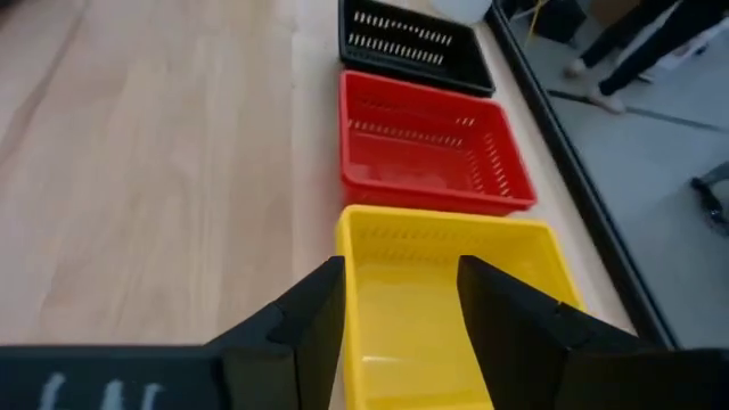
### L/R offset to the red basket seen at (428, 155) from the tips?
I need to move sideways to line up with the red basket seen at (428, 155), and the move is 49 mm right.

### Work out how much the end effector should move sideways and vertically to point at the black basket seen at (401, 44).
The alignment correction needed for the black basket seen at (401, 44) in the gripper frame is 30 mm right and 82 mm up.

### offset fingertips→the yellow basket seen at (411, 366), gripper frame, all three axes
In the tool frame, the yellow basket seen at (411, 366) is offset from the fingertips by 20 mm right, 126 mm down and 93 mm forward.

